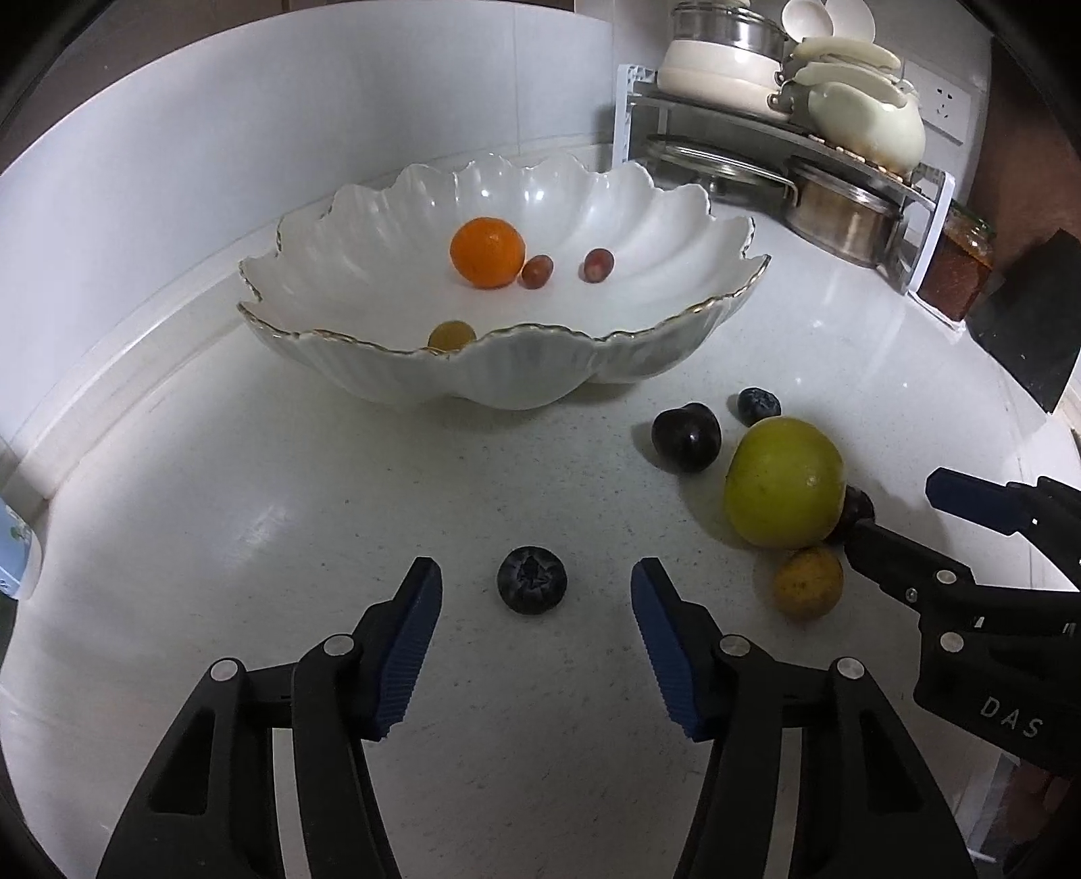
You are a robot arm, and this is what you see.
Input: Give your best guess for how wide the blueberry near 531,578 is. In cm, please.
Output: About 2.2 cm.
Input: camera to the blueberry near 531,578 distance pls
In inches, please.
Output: About 5.0 in.
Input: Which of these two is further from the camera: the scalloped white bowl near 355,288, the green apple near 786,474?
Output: The scalloped white bowl.
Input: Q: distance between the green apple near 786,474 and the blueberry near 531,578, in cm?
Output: About 8.8 cm.
